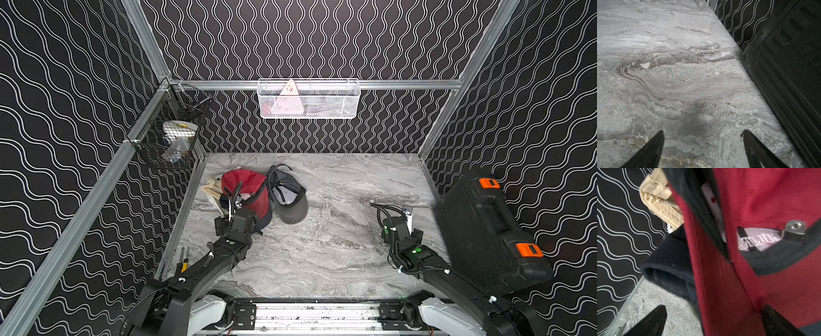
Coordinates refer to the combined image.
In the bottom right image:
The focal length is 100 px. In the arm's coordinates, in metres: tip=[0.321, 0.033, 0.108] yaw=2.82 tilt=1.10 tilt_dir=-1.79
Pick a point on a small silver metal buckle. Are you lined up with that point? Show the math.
Small silver metal buckle: pixel (795, 229)
Where the gripper would land if lowered vertically: (725, 319)
Error right in the image ≈ 0.100 m
Error up in the image ≈ 0.077 m
Image right, in the arm's axes = (cos(yaw), sin(yaw)) = (cos(2.82), sin(2.82)) = (-0.949, 0.316)
Image up, in the arm's axes = (-sin(yaw), cos(yaw)) = (-0.316, -0.949)
Move = error right × image right + error up × image up = 0.100 × (-0.949, 0.316) + 0.077 × (-0.316, -0.949) = (-0.119, -0.041) m
Goal = tip + move = (0.321, 0.033) + (-0.119, -0.041) = (0.202, -0.008) m
Distance to move = √((-0.119)² + (-0.041)²) = 0.126 m
Lined up (within 0.02 m)? 0.126 ≥ 0.02, so no
